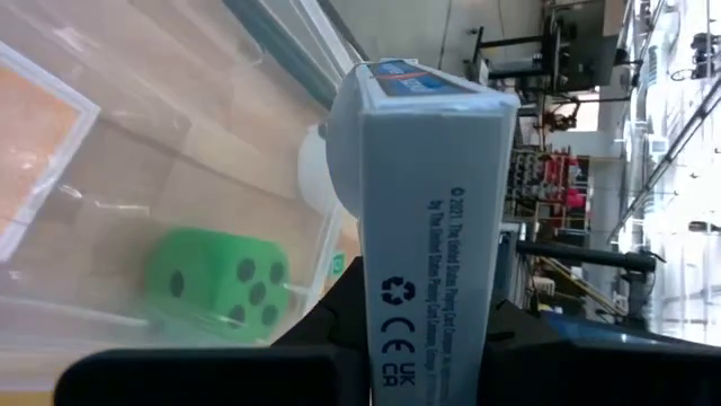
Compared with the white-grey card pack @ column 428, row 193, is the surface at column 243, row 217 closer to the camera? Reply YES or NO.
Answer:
NO.
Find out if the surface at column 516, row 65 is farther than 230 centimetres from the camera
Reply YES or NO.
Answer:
YES.
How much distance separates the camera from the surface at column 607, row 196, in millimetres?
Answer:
3634 millimetres.
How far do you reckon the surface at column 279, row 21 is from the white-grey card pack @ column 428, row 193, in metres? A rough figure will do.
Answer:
0.37 metres.
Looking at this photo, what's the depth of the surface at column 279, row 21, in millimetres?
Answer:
361 millimetres.
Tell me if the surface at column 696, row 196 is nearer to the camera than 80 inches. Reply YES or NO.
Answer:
NO.
